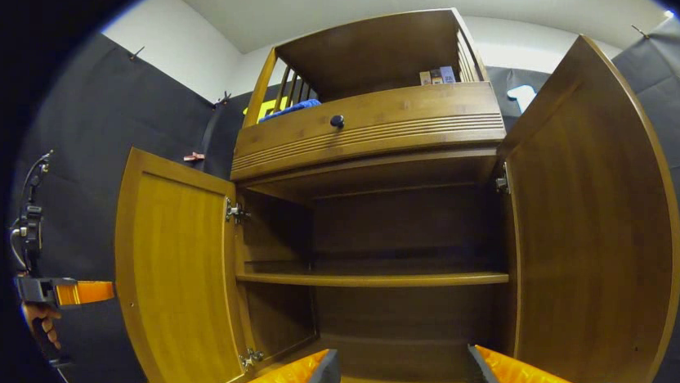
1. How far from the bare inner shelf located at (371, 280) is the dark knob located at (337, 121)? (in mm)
328mm
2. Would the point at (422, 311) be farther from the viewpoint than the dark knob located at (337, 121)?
yes
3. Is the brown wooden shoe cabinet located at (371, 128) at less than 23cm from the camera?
no
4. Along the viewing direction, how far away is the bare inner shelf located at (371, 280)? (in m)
0.408m
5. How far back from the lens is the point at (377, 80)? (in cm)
94.7cm
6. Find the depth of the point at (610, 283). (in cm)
9.7cm
